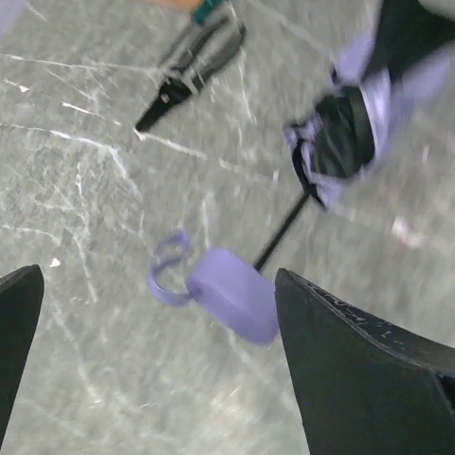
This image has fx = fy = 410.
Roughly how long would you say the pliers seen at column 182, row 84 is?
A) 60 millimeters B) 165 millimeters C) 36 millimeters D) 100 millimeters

B

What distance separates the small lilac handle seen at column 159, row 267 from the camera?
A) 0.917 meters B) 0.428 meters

B

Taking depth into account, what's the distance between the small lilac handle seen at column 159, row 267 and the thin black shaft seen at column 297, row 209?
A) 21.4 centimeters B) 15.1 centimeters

B

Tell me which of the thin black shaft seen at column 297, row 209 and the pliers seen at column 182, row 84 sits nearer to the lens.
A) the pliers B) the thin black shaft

B

